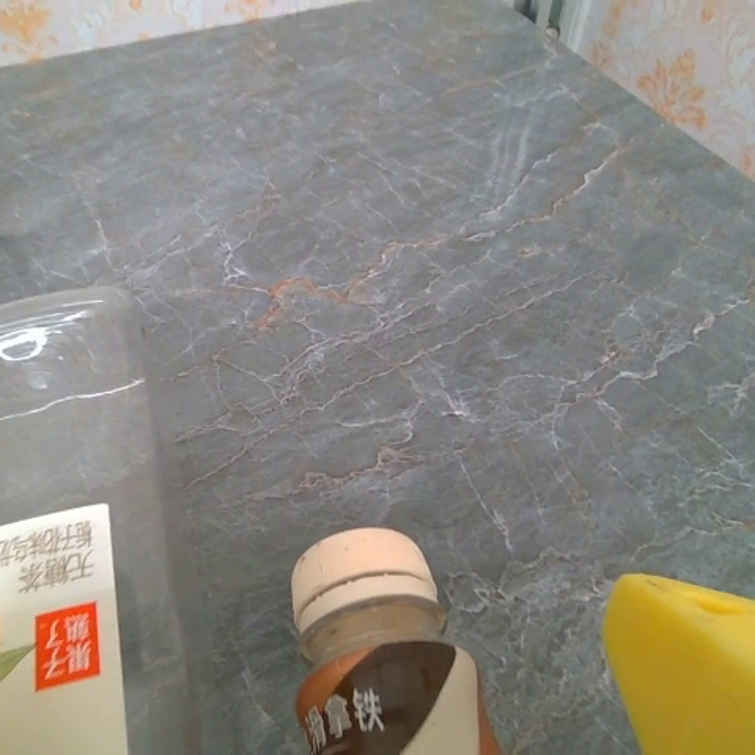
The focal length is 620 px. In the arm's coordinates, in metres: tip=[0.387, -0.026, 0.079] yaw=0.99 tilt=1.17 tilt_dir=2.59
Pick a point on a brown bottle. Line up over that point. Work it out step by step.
Brown bottle: pixel (389, 691)
Going straight down, the gripper lands at: (316, 664)
Offset right in the image ≈ 0.014 m
Offset up in the image ≈ -0.006 m
Image right, in the arm's axes = (cos(yaw), sin(yaw)) = (cos(0.99), sin(0.99)) = (0.549, 0.836)
Image up, in the arm's axes = (-sin(yaw), cos(yaw)) = (-0.836, 0.549)
Move = offset right · image right + offset up · image up = 0.014 · (0.549, 0.836) + (-0.006) · (-0.836, 0.549) = (0.013, 0.008) m
New position = tip + move = (0.387, -0.026) + (0.013, 0.008) = (0.400, -0.018) m
Length of the move = √(0.013² + 0.008²) = 0.015 m
Lined up before the move (within 0.02 m)? 0.015 < 0.02, so yes
